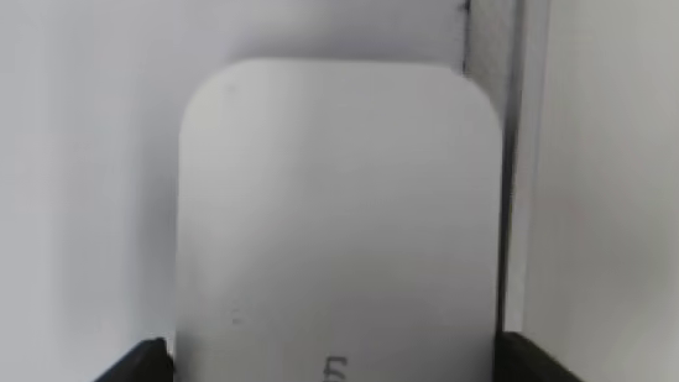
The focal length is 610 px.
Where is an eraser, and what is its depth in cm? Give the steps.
Pixel: (337, 260)
Opposite edges: (178, 312), (493, 318)
Apparent size = sqrt((493 - 178)**2 + (318 - 312)**2) = 315 px
True size ~ 5.7 cm
Depth = focal length * true size / apparent size = 610 * 5.7 / 315 = 11.0 cm
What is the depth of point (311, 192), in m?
0.11
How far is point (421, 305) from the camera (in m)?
0.11
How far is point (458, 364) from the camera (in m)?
0.11
